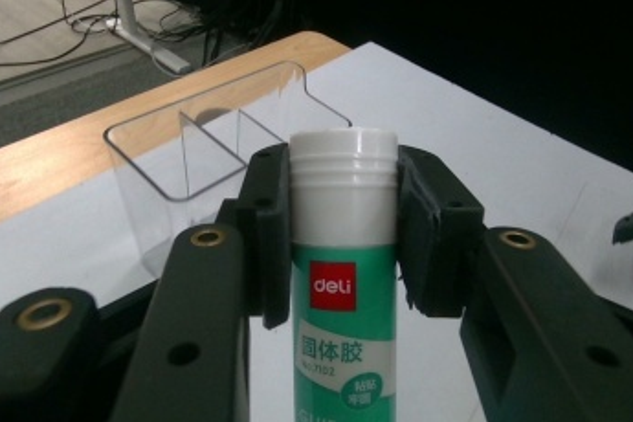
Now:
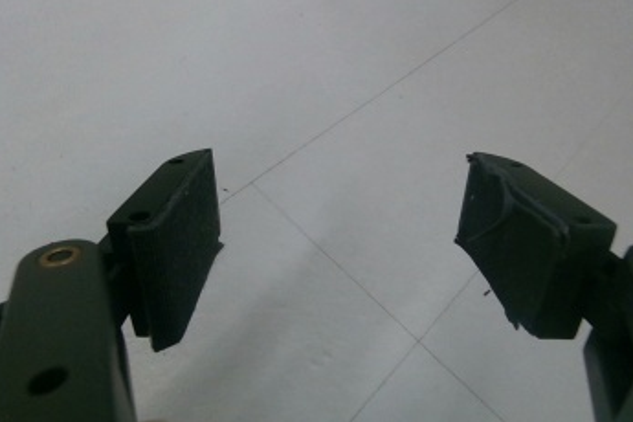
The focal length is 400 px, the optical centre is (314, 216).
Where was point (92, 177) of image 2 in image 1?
out of view
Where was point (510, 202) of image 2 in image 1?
on the gripper
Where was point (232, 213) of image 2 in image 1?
out of view
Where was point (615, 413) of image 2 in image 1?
on the gripper
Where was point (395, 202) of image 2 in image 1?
out of view
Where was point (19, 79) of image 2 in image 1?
out of view
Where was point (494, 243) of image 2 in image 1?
on the gripper
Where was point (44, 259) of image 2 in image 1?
on the gripper
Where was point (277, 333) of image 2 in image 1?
out of view
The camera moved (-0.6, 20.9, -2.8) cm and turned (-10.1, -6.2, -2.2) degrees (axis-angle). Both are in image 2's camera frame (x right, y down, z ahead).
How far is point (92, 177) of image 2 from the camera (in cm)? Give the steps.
In image 1: out of view, so can't triangulate
Depth by eye ~ 16.6 cm
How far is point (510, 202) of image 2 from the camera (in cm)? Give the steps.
In image 1: it moves with the camera, so can't triangulate
Depth by eye ~ 9.0 cm
